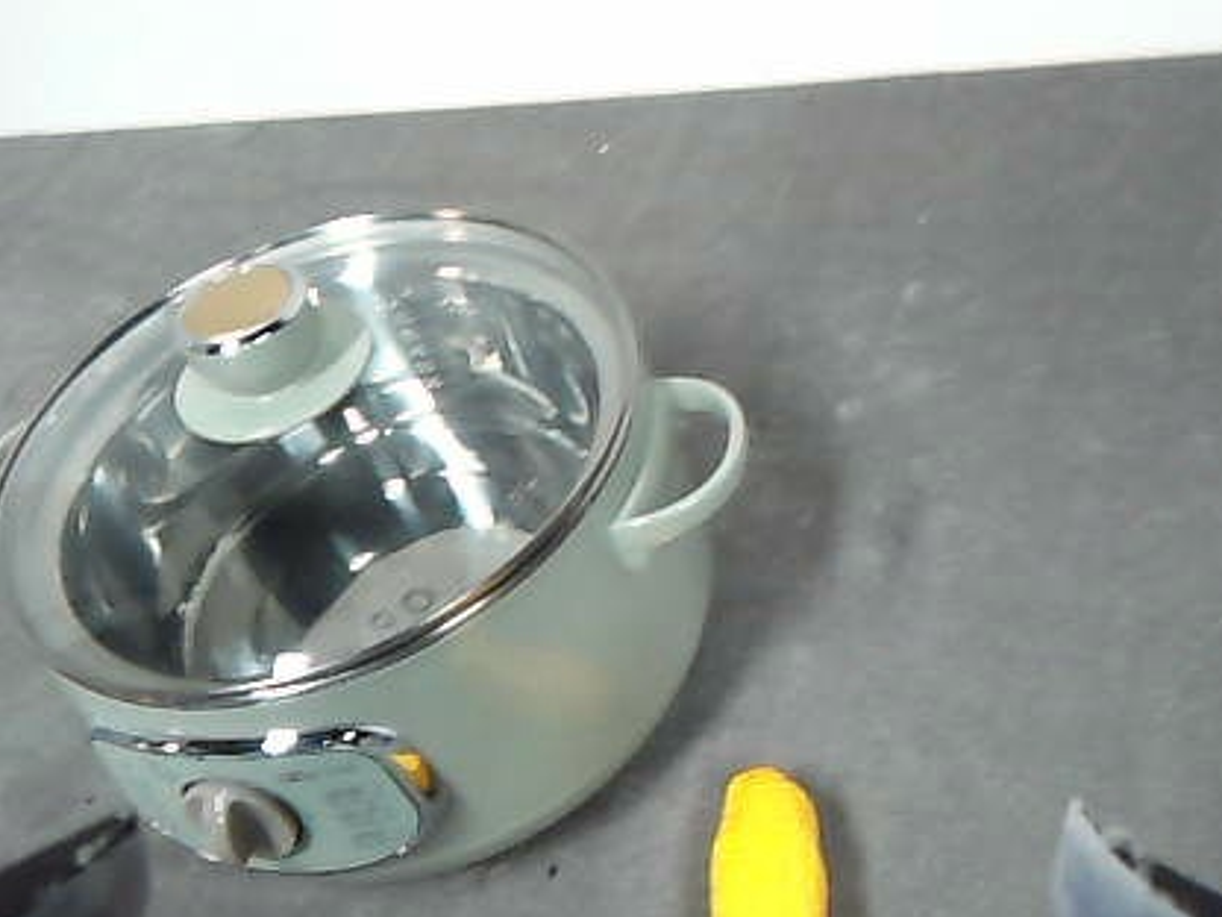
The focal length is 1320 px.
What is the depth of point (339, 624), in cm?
55.9
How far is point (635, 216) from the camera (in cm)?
74.0
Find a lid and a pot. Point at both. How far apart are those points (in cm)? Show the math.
Lid: at (192, 533), depth: about 52.8 cm
Pot: at (351, 554), depth: about 57.2 cm
Offset across the image: about 5.4 cm
Depth offset = 57.2 - 52.8 = 4.4 cm
Total distance = sqrt(offset across the image^2 + depth offset^2) = sqrt(5.4^2 + 4.4^2) = 7.0 cm
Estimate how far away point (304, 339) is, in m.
0.450
